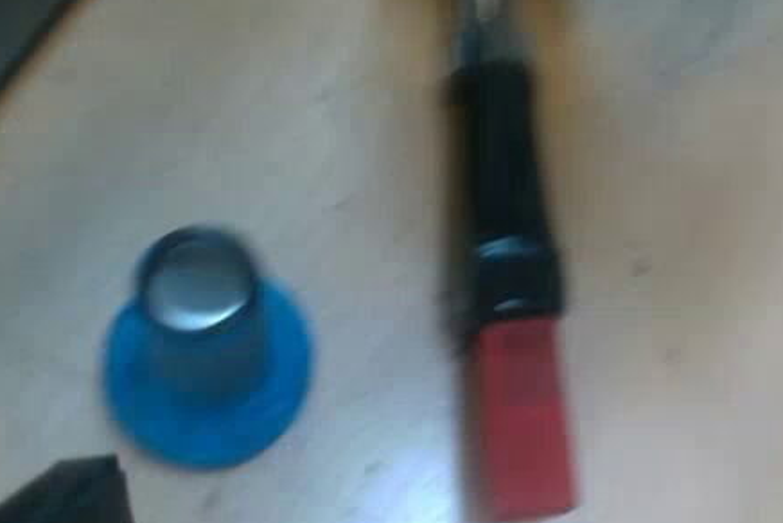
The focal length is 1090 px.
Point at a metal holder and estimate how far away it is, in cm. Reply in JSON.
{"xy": [496, 87], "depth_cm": 28.8}
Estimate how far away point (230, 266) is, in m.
0.216
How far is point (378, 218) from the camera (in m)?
0.298
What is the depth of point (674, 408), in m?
0.296
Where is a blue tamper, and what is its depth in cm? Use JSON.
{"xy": [209, 347], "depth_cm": 21.5}
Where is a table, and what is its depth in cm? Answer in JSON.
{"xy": [739, 266], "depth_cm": 31.2}
